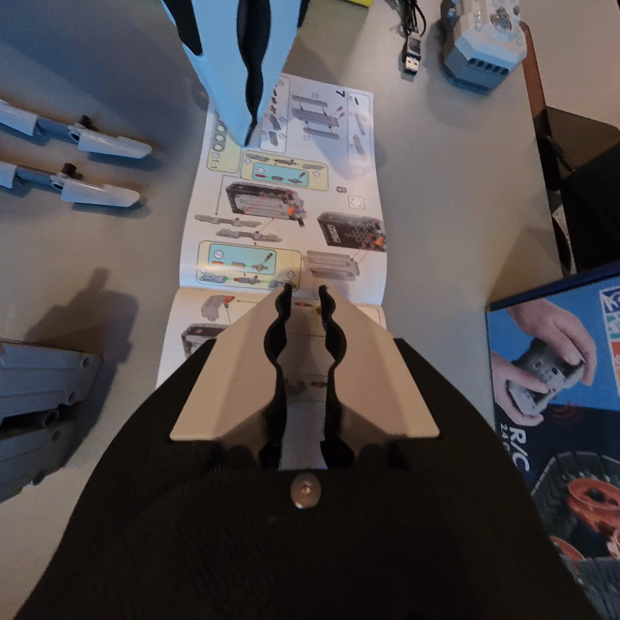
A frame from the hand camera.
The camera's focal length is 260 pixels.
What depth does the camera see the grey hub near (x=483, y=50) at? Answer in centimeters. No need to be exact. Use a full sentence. The depth of the grey hub near (x=483, y=50) is 21 cm.
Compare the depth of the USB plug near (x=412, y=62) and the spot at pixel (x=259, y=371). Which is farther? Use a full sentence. Of the USB plug near (x=412, y=62) and the spot at pixel (x=259, y=371), the more remote from the camera is the USB plug near (x=412, y=62).
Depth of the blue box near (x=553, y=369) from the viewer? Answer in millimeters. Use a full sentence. In this image, the depth of the blue box near (x=553, y=369) is roughly 138 mm.
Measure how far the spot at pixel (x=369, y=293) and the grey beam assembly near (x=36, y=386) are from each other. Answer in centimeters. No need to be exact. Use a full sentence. The grey beam assembly near (x=36, y=386) lies at a distance from the spot at pixel (x=369, y=293) of about 16 cm.
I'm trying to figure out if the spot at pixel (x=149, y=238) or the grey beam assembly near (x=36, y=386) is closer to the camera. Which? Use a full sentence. Comparing how far the spot at pixel (x=149, y=238) and the grey beam assembly near (x=36, y=386) are from the camera, the nearer is the grey beam assembly near (x=36, y=386).
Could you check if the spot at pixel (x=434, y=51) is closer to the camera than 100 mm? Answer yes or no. no
